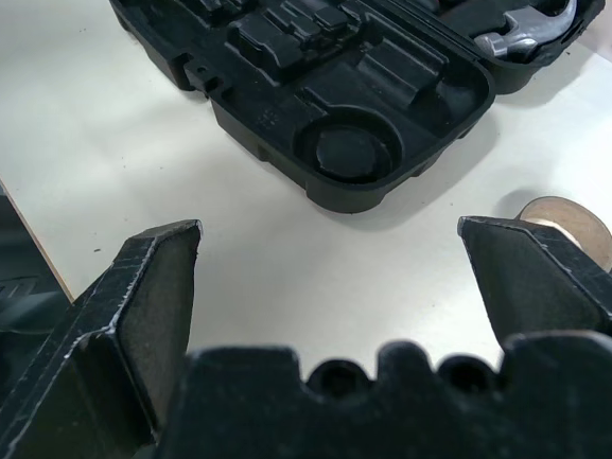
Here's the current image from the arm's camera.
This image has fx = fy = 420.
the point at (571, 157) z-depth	26.3 cm.
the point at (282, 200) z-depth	22.6 cm.
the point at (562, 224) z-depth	22.8 cm.
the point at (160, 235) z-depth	7.7 cm.
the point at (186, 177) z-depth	22.9 cm.
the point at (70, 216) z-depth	21.1 cm.
